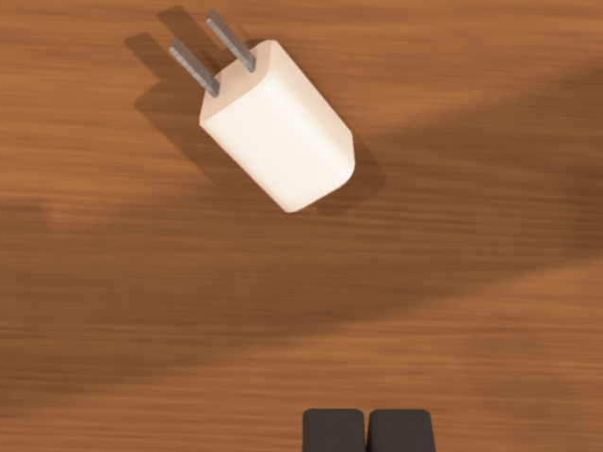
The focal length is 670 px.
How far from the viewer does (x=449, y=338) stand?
0.271 metres

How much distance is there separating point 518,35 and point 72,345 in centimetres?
20.4

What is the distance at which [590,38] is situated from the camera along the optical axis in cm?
18.6

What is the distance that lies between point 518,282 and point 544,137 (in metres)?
0.065

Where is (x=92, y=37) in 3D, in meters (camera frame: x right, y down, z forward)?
(-0.058, -0.052, 0.187)

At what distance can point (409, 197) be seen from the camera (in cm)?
22.3

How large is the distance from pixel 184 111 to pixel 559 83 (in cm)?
11.1

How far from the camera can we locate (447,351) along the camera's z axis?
0.276m

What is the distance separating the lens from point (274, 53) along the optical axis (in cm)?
17.7

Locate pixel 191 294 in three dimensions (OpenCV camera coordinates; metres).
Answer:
(-0.041, 0.026, 0.254)

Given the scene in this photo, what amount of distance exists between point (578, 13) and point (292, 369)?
6.92 inches

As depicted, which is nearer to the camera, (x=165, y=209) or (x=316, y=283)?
(x=165, y=209)

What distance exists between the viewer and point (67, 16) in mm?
183

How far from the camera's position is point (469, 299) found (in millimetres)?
256

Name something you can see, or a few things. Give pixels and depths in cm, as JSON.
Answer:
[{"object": "charger", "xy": [271, 121], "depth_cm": 17.2}]

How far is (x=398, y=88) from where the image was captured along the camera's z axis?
0.197 meters
